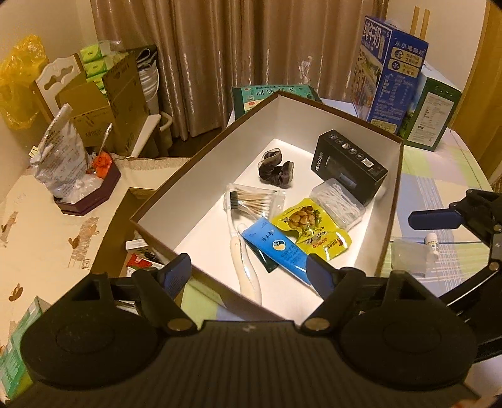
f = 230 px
1. If a loop walks image rows from top to bottom, which of the dark scrunchie at pixel <276, 168> or the white toothbrush at pixel <243, 267> does it hit last?
the white toothbrush
2. Which side of the frame, right or left, is free of the small white bottle at pixel <432, 242>?
left
3. From the camera's view, is the claim 'the yellow snack pouch at pixel <311, 229> is not right of the small white bottle at pixel <432, 242>' mistaken?
no
4. Treated as a south-up map, would the small white bottle at pixel <432, 242> lie to the south of the dark scrunchie at pixel <276, 168>?
no
5. A puck slides from the black carton at pixel <348, 166> horizontally toward the left border of the image. Will it go over the image's central vertical line?
yes
